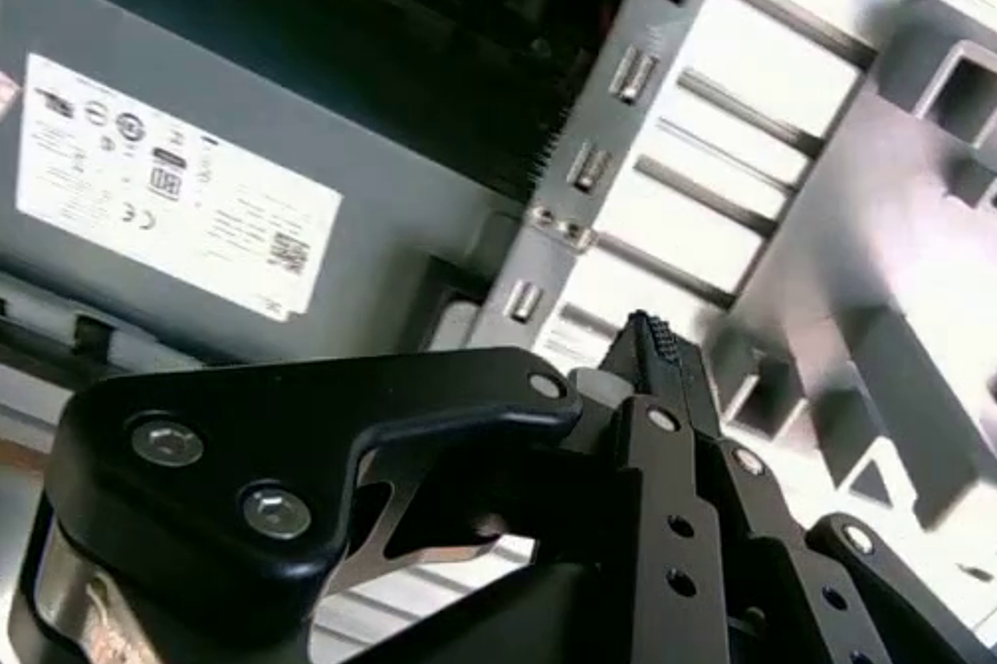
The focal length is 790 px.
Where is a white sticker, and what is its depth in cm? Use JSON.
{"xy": [119, 173], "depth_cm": 19.9}
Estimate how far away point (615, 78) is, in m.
0.17
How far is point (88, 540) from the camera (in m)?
0.07
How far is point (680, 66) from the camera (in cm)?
16.6
